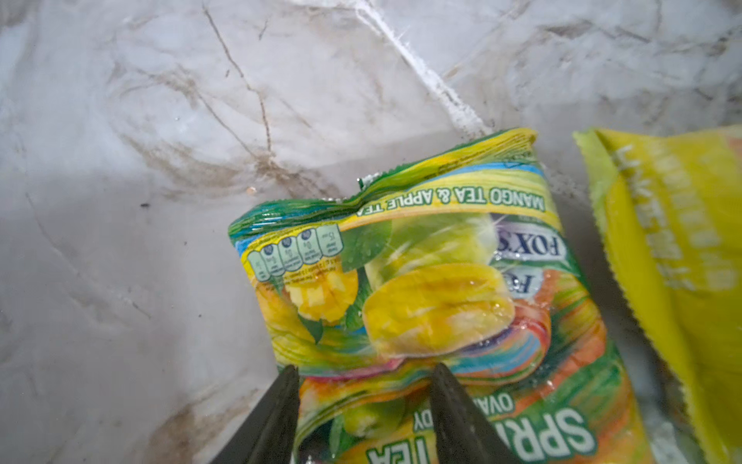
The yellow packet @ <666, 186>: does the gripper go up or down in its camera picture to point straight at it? up
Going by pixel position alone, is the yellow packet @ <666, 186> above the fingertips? yes
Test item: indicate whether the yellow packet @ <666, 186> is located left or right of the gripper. right
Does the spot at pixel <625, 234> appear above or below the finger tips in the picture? above
